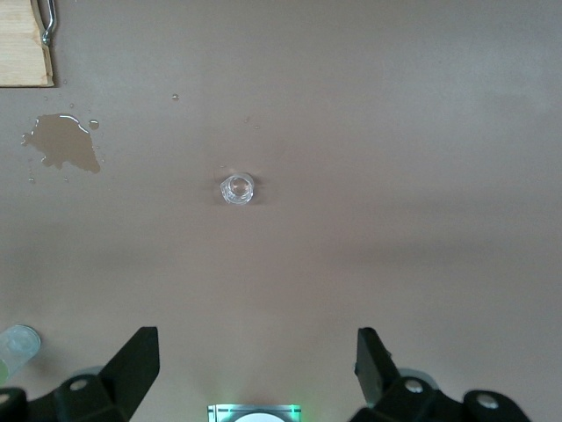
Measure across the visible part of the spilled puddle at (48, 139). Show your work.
True size ≈ 11.6 cm
Edges: (23, 136), (91, 145)
Apparent size = √((91 − 23)² + (145 − 136)²) = 69 px
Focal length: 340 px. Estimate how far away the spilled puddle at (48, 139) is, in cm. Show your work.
Depth = focal length × true size / apparent size = 340 × 11.6 / 69 = 57.2 cm
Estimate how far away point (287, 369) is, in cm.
69.3
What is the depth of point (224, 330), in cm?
66.8
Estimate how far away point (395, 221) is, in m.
0.614
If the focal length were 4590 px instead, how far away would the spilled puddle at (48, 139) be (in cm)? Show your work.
Depth = focal length × true size / apparent size = 4590 × 11.6 / 69 = 771.7 cm
